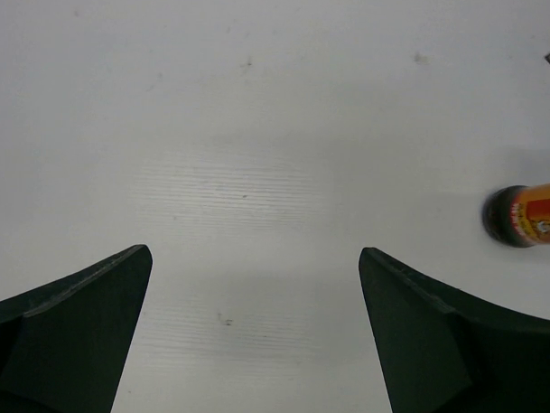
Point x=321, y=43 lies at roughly 39.7cm from the camera.
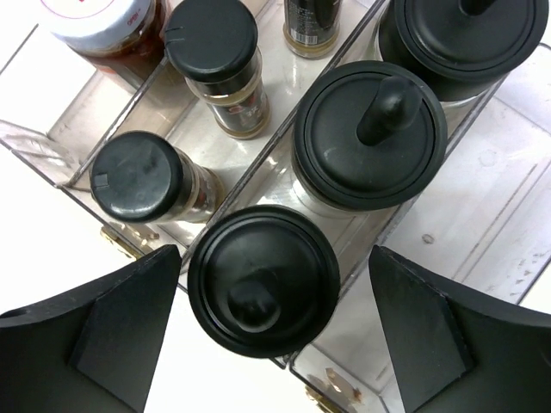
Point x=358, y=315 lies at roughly 23.7cm from the camera.
